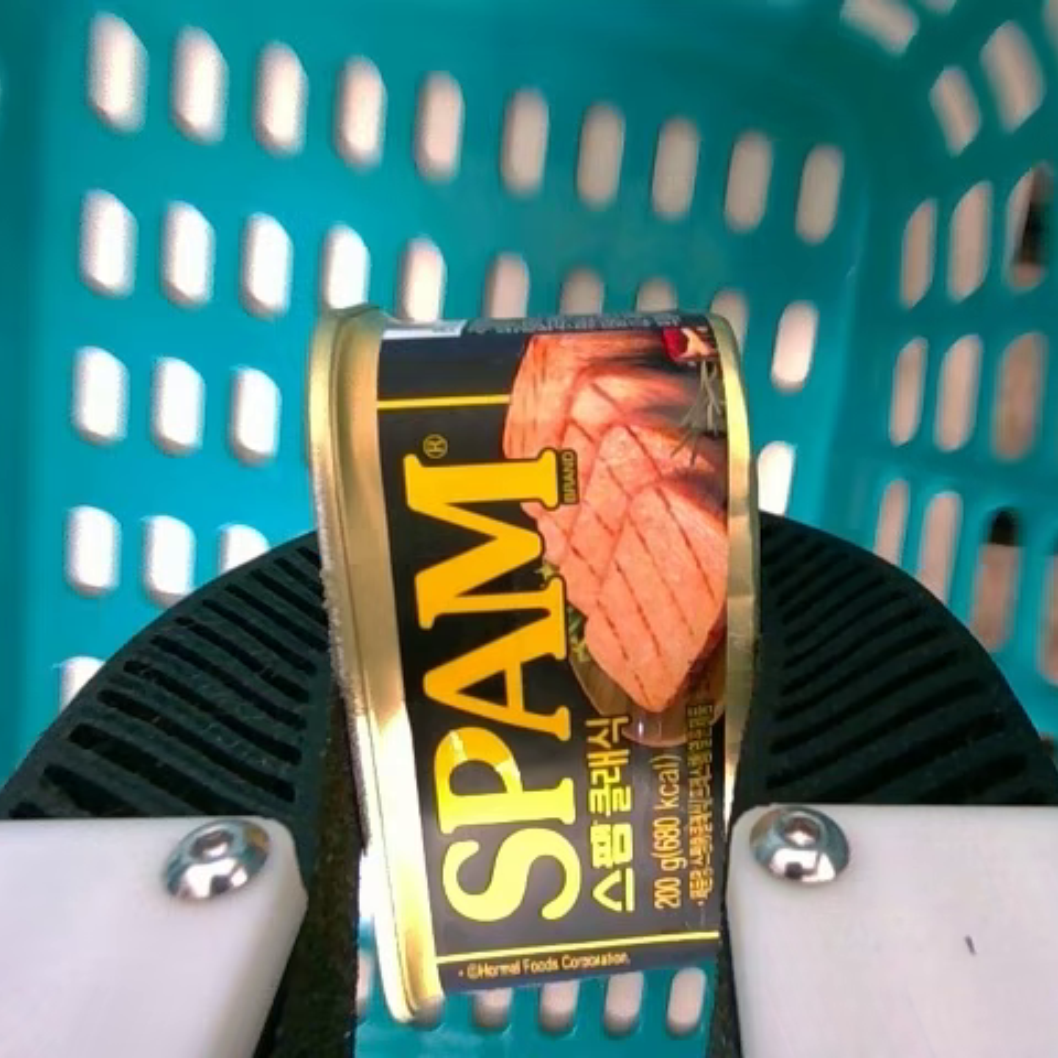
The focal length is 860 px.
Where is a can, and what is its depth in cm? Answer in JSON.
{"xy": [563, 752], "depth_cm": 10.1}
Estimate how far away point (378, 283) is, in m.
0.206
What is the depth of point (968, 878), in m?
0.066
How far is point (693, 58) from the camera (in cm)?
19.9
